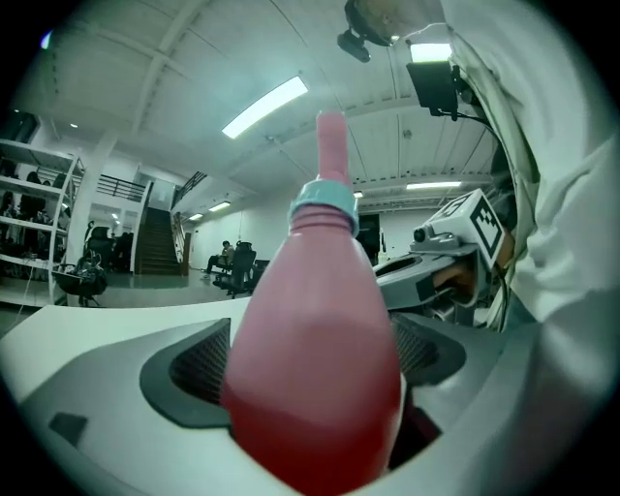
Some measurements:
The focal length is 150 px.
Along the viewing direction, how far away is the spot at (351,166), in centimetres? 270.7 cm.
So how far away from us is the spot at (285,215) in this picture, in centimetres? 334.3 cm.
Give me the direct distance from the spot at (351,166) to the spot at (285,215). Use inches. 71.0 in.
